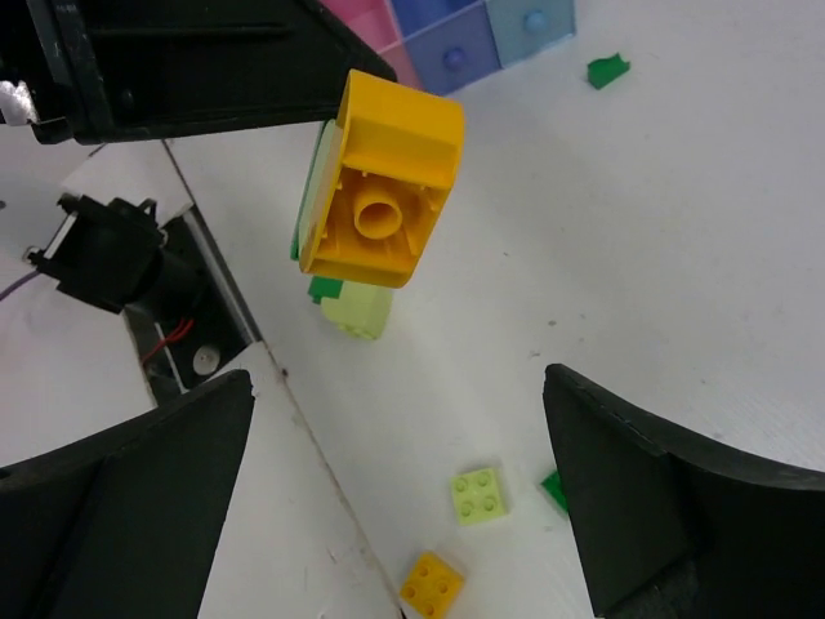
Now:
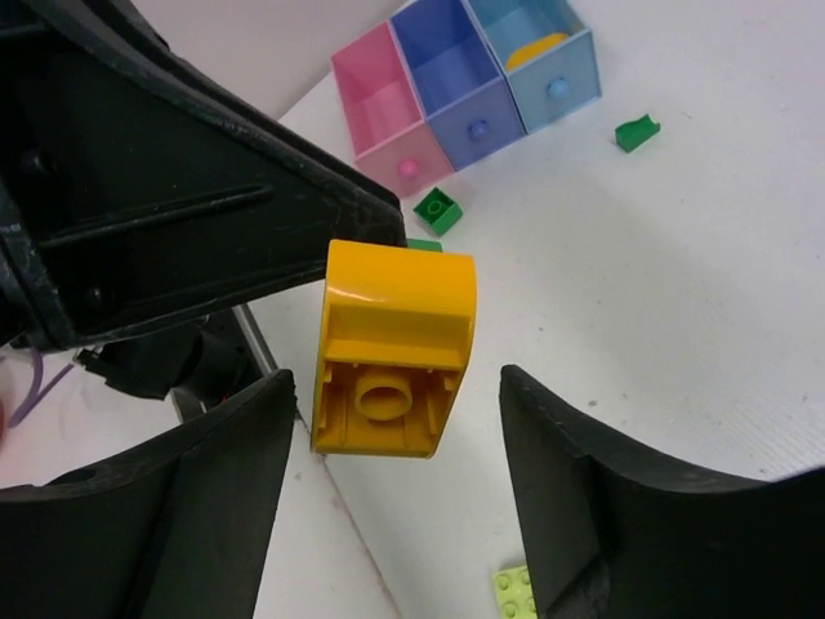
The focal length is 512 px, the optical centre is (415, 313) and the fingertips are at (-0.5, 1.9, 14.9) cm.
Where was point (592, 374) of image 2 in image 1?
[553, 296]
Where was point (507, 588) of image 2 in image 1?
[463, 490]
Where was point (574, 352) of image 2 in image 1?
[537, 276]
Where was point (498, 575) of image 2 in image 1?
[455, 479]
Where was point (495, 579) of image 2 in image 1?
[453, 483]
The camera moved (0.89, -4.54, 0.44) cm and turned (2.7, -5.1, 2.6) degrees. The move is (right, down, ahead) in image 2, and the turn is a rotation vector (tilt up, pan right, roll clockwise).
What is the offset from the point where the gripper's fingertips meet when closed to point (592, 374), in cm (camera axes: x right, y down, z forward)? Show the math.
Match in image 1: (553, 296)
Lens distortion: small
Corrected for the turn = (553, 296) rotated by (-2.7, 5.1, -2.6) degrees = (603, 313)
Shift in y = 313 - 374 = -61 px
Pixels from centre = 313 - 313 = 0 px
Depth = (focal length · move down - pixels from centre · move ahead) / shift = (512 · (-4.54) - 0 · 0.44) / (-61) = (-2324.48 - 0) / (-61) = -2324.48 / (-61) = 38.1 cm
Right of the camera = (x - centre x) · depth / focal length = (592 - 415) · 38.1 / 512 = 13.2 cm
Down from the camera = (y - centre y) · depth / focal length = (374 - 313) · 38.1 / 512 = 4.5 cm
Offset = (right, down, depth) - fingertips = (13.2, 4.5, 38.1) - (-0.5, 1.9, 14.9) = (13.7, 2.6, 23.2) cm
If I closed now, would that point be between the fingertips? no
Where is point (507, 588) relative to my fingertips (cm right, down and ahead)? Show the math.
Match in image 1: (463, 490)
Lens distortion: small
Corrected for the turn = (463, 490) rotated by (-2.7, 5.1, -2.6) degrees = (520, 517)
Shift in y = 517 - 588 = -71 px
Pixels from centre = 517 - 313 = 204 px
Depth = (focal length · move down - pixels from centre · move ahead) / shift = (512 · (-4.54) - 204 · 0.44) / (-71) = (-2324.48 - 89.76) / (-71) = -2414.24 / (-71) = 34.0 cm
Right of the camera ≈ 6.2 cm
Down from the camera ≈ 18.6 cm
Offset = (right, down, depth) - fingertips = (6.2, 18.6, 34.0) - (-0.5, 1.9, 14.9) = (6.7, 16.7, 19.1) cm
If I closed now, would that point be between the fingertips? no
